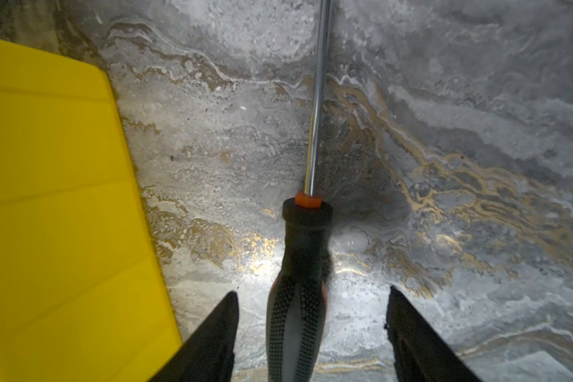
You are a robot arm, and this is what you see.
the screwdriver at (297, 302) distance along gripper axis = 9 mm
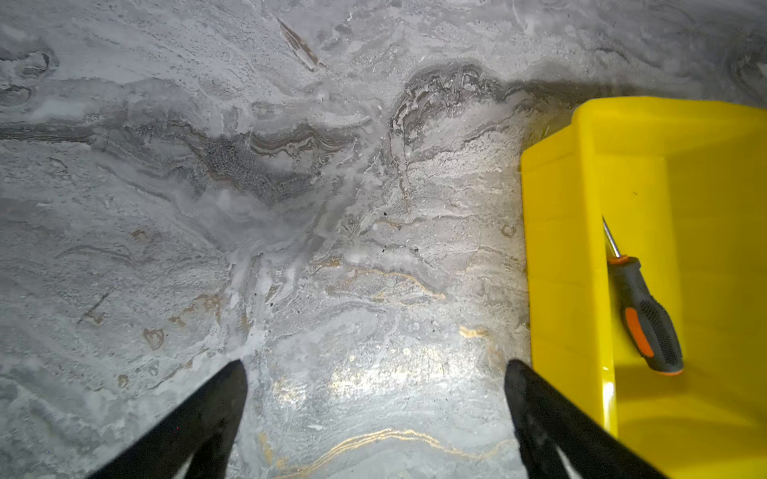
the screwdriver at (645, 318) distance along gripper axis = 107 mm
